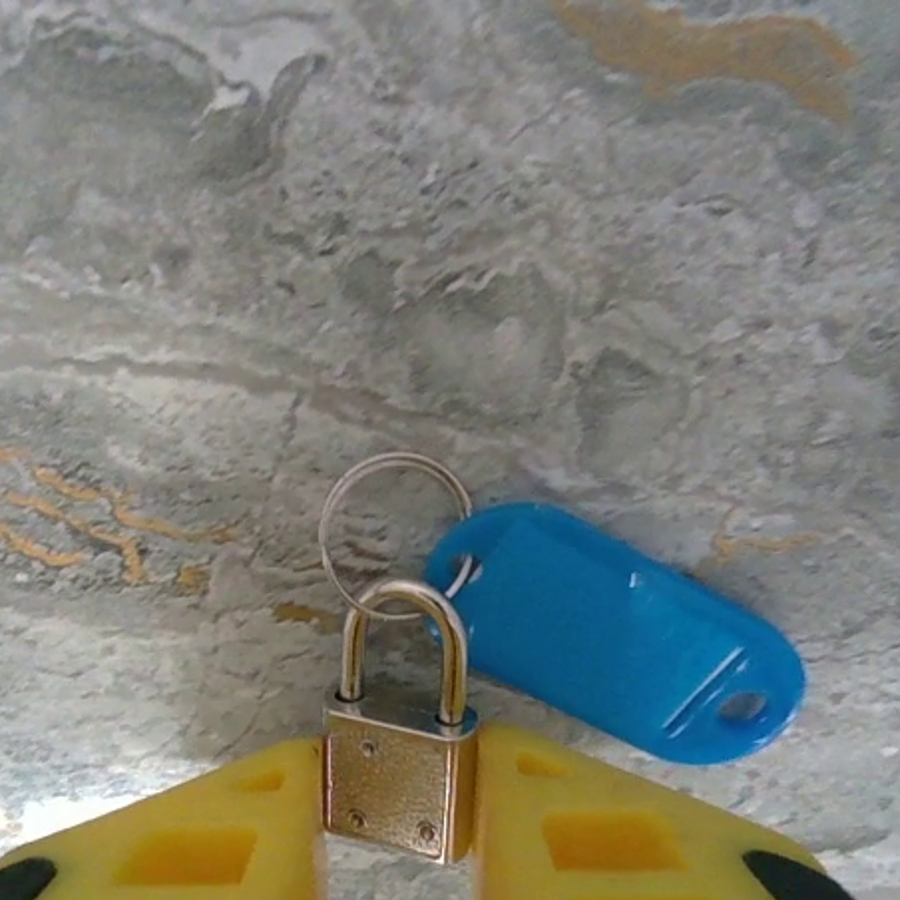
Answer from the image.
After img = np.flipud(img), which side of the blue key tag at [616, 634] is the padlock on, left or right?

Left.

Scanning the picture left to right like English text, which would you reach first, the blue key tag at [616, 634] or the padlock?

The padlock.

